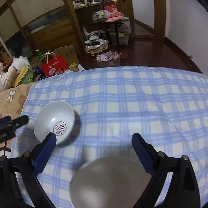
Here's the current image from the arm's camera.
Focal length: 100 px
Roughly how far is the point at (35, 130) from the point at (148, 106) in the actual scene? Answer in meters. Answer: ~0.286 m
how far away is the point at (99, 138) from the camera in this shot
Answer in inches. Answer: ~8.1 in
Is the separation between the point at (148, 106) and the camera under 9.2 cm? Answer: nope
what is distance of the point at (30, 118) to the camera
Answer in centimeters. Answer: ~25.1 cm
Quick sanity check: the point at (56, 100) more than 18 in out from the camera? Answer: nope
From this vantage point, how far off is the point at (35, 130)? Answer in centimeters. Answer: ~19.2 cm
